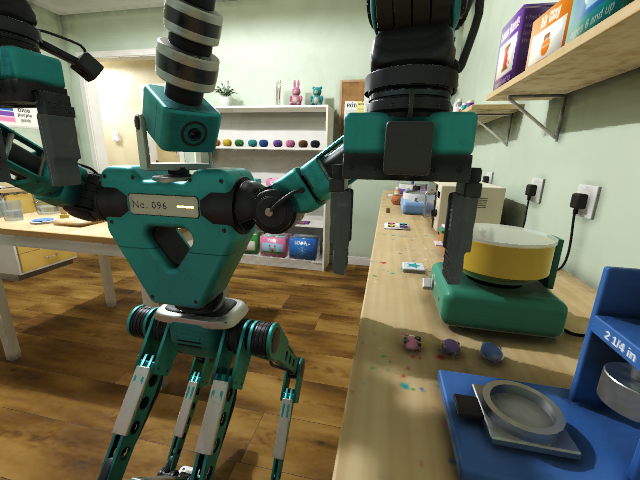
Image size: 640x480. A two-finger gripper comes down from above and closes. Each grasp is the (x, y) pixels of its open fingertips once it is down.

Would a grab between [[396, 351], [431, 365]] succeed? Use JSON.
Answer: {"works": false, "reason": "misses"}

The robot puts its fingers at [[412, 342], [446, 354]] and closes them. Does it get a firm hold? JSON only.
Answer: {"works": false, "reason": "finger_hits_object"}

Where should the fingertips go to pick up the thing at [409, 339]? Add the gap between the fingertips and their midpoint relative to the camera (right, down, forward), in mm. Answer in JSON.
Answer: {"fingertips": [[395, 342], [427, 348]], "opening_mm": 50, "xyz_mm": [149, 172, 507]}

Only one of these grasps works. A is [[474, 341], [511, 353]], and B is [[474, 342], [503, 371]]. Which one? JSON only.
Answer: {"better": "B", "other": "misses"}

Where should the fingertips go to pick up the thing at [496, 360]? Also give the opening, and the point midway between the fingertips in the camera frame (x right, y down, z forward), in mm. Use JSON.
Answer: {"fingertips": [[472, 350], [510, 362]], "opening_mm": 53, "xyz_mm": [265, 180, 482]}

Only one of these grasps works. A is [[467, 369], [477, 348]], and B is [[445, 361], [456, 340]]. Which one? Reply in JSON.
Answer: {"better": "B", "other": "misses"}

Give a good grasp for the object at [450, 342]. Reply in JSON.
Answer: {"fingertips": [[428, 348], [472, 355]]}

